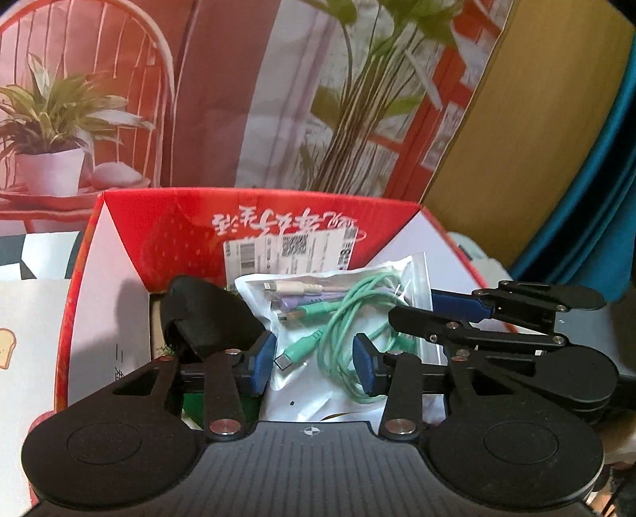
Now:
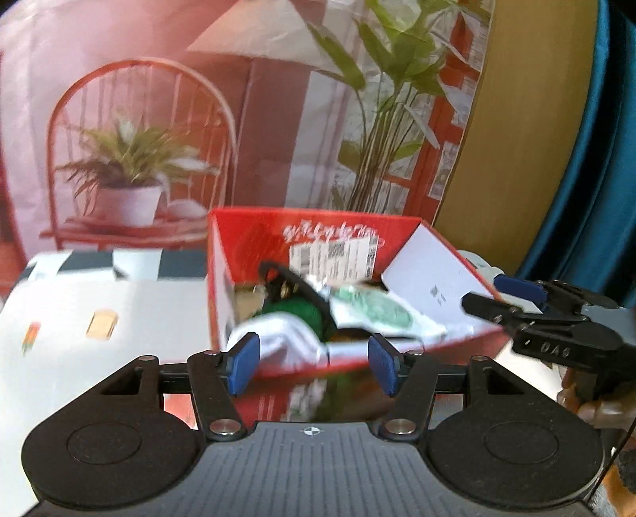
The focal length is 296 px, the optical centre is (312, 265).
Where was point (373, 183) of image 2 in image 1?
[354, 143]
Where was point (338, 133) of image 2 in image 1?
[313, 76]
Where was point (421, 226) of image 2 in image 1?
[420, 214]
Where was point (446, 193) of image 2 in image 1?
[442, 164]
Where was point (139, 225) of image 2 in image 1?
[63, 196]
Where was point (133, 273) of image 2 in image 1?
[39, 270]
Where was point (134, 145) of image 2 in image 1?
[51, 99]
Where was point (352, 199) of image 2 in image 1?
[326, 162]
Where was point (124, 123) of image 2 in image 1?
[40, 74]
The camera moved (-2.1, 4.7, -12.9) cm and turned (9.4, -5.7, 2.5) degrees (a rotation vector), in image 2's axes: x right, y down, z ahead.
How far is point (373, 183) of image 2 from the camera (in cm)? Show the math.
Match in image 1: (354, 143)
Lens distortion: too large to triangulate
Depth by eye ≈ 60.3 cm
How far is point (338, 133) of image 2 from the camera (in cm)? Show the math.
Match in image 1: (313, 76)
Lens distortion: too large to triangulate
Depth by eye ≈ 51.9 cm
